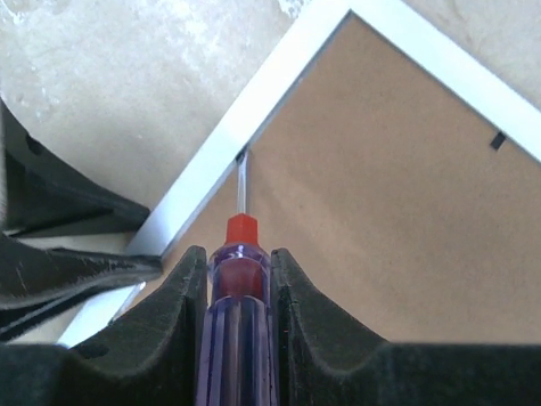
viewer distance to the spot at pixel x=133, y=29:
0.227 metres
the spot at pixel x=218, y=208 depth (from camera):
0.233 metres
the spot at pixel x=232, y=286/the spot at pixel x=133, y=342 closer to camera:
the spot at pixel x=133, y=342
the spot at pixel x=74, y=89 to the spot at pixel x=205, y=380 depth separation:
0.122 metres
